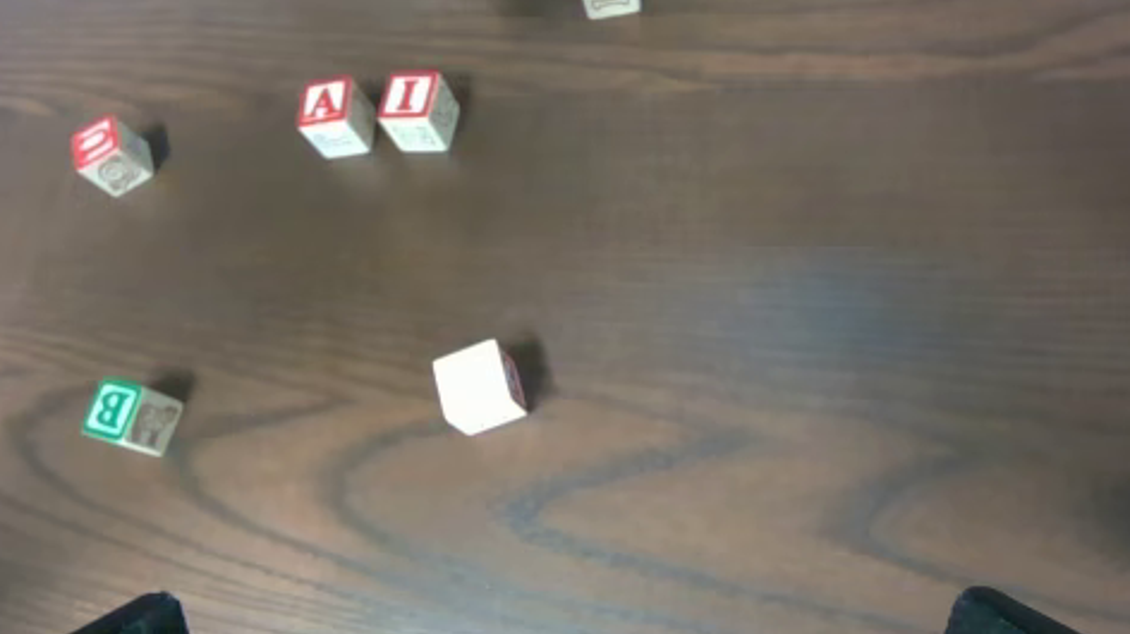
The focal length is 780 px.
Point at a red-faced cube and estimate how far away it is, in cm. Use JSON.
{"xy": [336, 118], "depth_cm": 41.4}
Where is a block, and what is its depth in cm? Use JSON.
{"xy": [135, 415], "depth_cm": 38.6}
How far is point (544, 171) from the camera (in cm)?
40.3
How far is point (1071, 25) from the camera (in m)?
0.354
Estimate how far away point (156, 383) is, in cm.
42.5
